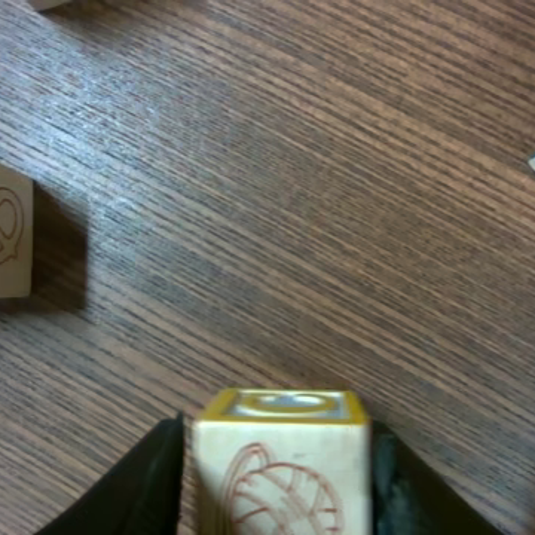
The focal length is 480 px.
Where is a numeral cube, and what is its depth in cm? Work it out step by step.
Pixel: (280, 439)
Edge pixels: (195, 462), (369, 462)
Size in pixels = 369 - 195 = 174 px
Physical size ≈ 2.8 cm
Depth = focal length × physical size / size in pixels = 480 × 2.8 / 174 = 7.7 cm
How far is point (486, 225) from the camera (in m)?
0.109
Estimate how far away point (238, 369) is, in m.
0.112
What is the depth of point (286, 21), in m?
0.116
